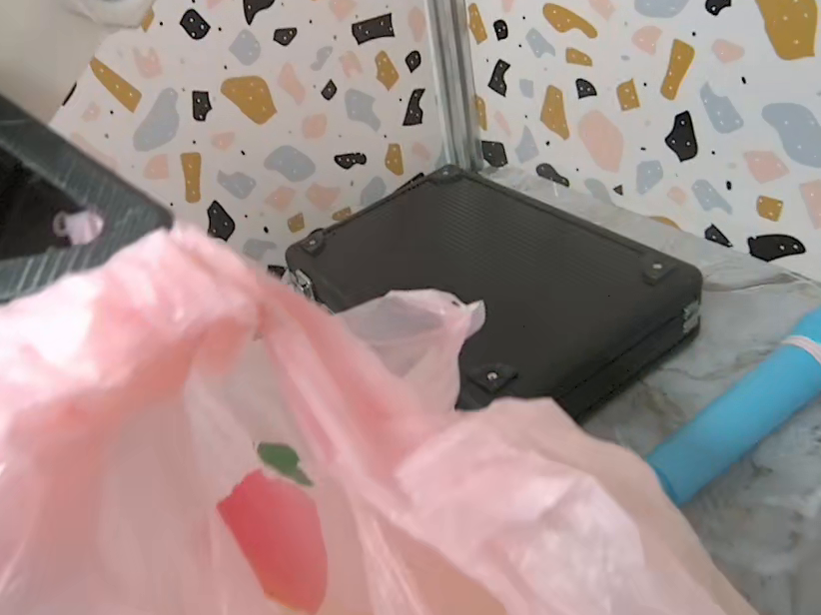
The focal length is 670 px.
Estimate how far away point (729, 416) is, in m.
0.409
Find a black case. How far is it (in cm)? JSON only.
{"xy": [591, 302], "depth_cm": 47.2}
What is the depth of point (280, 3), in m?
0.680
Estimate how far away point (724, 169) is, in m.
0.576
